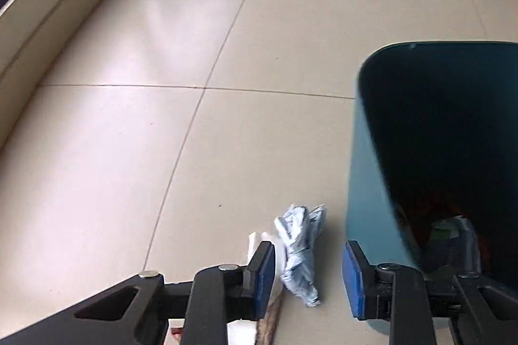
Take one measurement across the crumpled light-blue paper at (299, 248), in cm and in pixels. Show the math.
True size ≈ 11.9 cm
Opposite edges: (299, 206), (299, 298)
Size in pixels = 298 - 206 = 92 px
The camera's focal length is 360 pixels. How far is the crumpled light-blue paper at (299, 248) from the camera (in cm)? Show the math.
Distance from the camera = focal length · true size / size in pixels = 360 · 11.9 / 92 = 46.6 cm
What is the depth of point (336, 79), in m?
0.655
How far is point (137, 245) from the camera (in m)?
0.483
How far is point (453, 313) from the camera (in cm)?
8.6
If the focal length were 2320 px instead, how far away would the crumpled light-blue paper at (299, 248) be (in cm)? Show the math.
Distance from the camera = focal length · true size / size in pixels = 2320 · 11.9 / 92 = 300.1 cm
